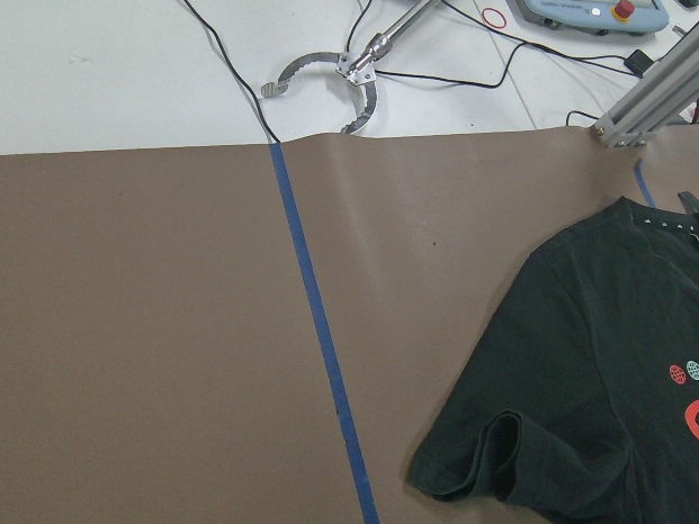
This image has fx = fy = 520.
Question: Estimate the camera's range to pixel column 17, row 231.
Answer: Roughly 37 cm from the viewpoint.

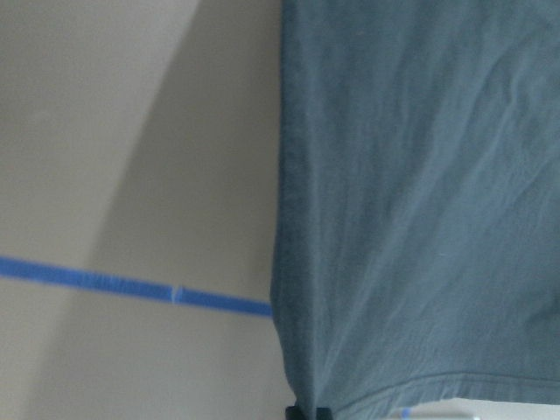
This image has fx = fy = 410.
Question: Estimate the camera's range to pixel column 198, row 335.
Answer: Roughly 26 cm from the viewpoint.

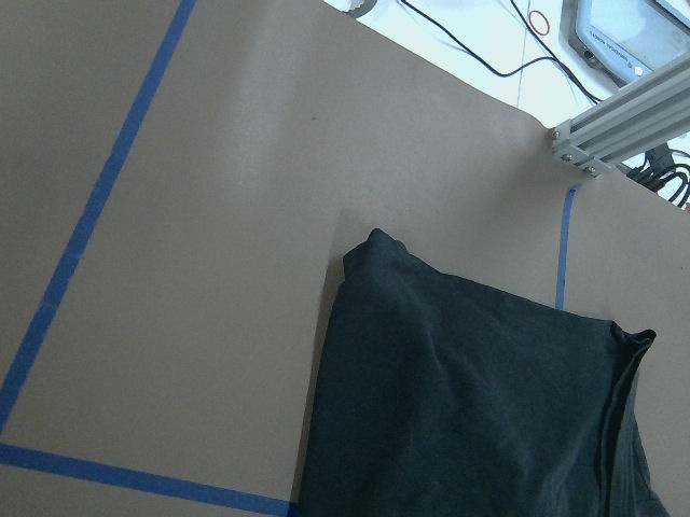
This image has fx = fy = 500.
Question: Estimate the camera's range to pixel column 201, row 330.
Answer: Roughly 33 cm from the viewpoint.

